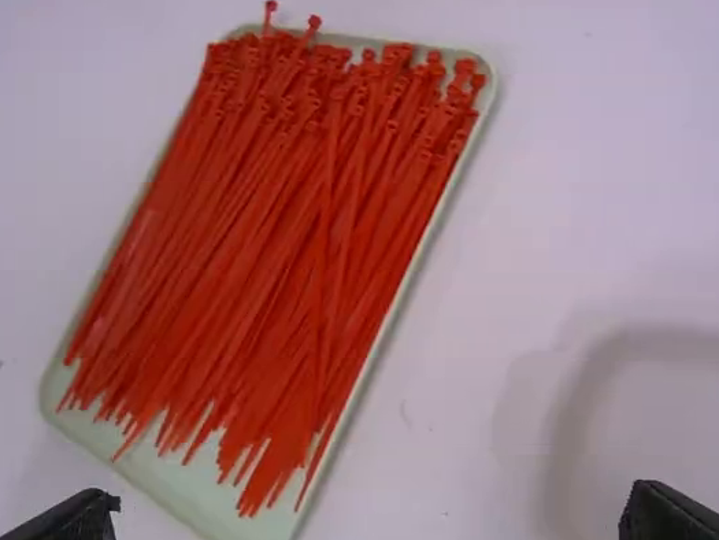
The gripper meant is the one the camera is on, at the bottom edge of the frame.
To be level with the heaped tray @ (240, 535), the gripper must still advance 18.1cm.
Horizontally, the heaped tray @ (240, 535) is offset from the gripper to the left.
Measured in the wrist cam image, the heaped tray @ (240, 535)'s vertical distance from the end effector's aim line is 20.5cm down.
